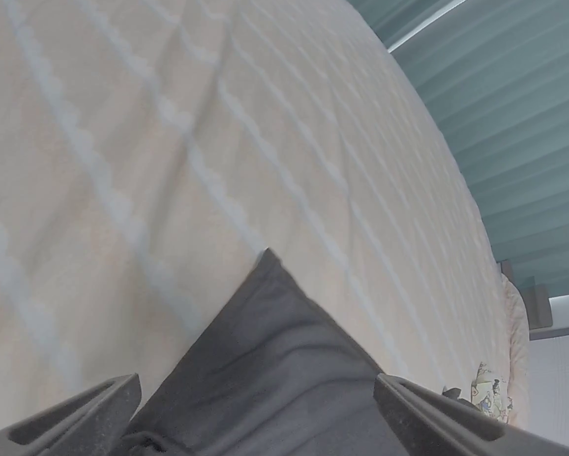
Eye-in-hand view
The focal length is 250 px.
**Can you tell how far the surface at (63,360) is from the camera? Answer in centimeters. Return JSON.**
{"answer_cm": 9.5}

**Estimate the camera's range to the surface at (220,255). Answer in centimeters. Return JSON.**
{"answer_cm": 18.0}

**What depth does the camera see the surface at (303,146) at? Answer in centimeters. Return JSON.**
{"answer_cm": 28.8}

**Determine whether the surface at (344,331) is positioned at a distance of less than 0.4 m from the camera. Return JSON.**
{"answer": true}

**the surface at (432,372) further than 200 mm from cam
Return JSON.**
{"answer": true}

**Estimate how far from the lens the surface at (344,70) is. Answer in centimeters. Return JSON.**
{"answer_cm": 47.0}

